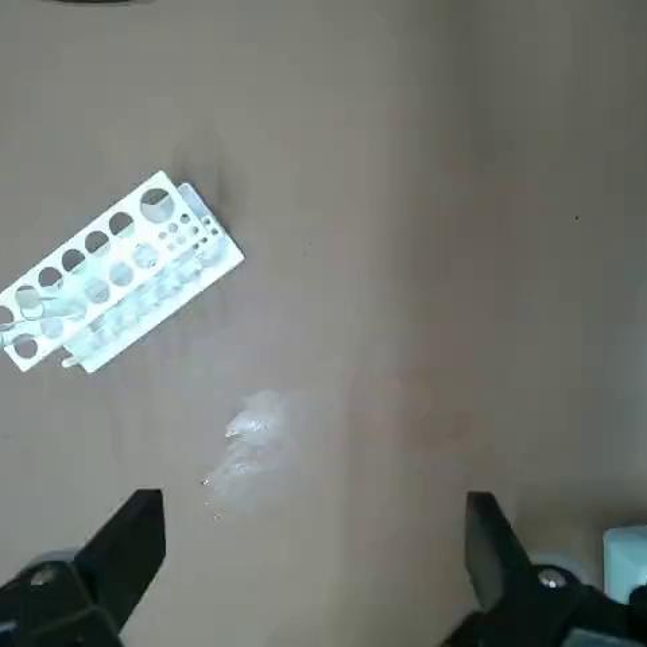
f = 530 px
From the tips of the fingers, how far forward along the approach axis is the white perforated plastic rack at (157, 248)? Answer: Around 32.5 cm.
left shift needed to align gripper with the white perforated plastic rack? Write 1 for yes and 0 for no. Answer: 1
In the wrist cam view, is the white perforated plastic rack up or down from where the gripper points, and by how much? Answer: Up: 8.4 cm.
